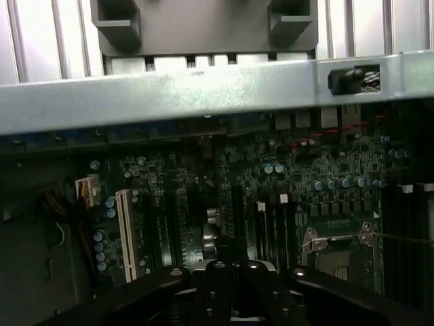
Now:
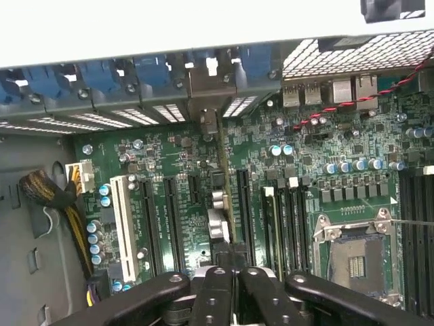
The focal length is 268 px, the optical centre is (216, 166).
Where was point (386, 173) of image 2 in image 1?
[369, 190]
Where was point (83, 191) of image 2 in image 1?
[91, 204]
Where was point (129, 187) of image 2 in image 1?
[133, 200]
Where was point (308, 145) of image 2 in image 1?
[298, 163]
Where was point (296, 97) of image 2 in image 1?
[287, 121]
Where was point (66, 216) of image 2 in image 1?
[76, 229]
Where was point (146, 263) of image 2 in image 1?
[147, 269]
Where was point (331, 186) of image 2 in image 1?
[319, 201]
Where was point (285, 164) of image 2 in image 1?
[277, 180]
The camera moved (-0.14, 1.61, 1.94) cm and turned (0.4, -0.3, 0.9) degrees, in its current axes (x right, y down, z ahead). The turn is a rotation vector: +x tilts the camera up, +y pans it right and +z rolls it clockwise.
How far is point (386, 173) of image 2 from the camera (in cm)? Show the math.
Same point in image 1: (369, 190)
Lens distortion: small
Without the rotation = (369, 190) rotated by (-0.4, 0.3, -0.9) degrees = (371, 190)
Disparity in y = 190 − 173 = 17 px
Pixels from centre = 190 − 166 = 24 px
Depth = (focal length × move down − pixels from centre × move ahead) ÷ disparity = (268 × 1.61 − 24 × 1.94) ÷ 17 = (431.48 − 46.56) ÷ 17 = 384.92 ÷ 17 = 22.6 cm
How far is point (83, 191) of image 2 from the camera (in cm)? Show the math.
Same point in image 1: (91, 204)
Lens distortion: small
Without the rotation = (91, 204) rotated by (-0.4, 0.3, -0.9) degrees = (93, 208)
Disparity in y = 208 − 191 = 17 px
Pixels from centre = 208 − 166 = 42 px
Depth = (focal length × move down − pixels from centre × move ahead) ÷ disparity = (268 × 1.61 − 42 × 1.94) ÷ 17 = (431.48 − 81.48) ÷ 17 = 350 ÷ 17 = 20.6 cm
